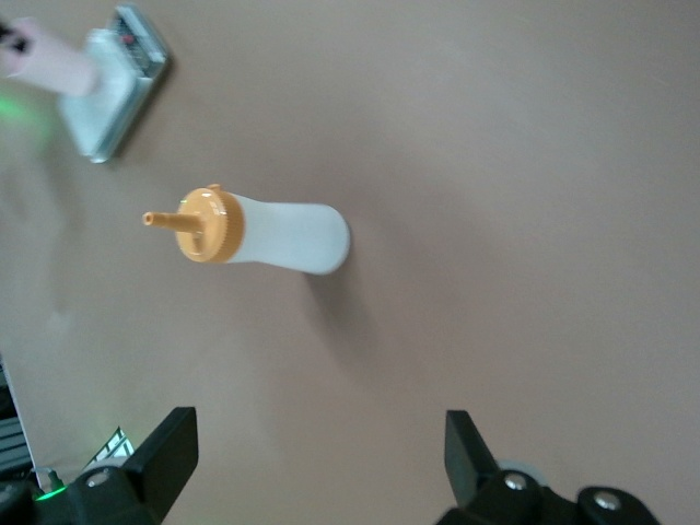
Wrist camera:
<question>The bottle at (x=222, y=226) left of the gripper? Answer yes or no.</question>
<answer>Yes.</answer>
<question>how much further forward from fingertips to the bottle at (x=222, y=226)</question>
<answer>13.5cm.</answer>
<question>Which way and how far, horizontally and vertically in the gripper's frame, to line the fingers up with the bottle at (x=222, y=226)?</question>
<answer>Left by 7.7cm and up by 7.0cm.</answer>
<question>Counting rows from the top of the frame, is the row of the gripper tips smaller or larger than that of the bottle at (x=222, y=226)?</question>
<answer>Larger.</answer>
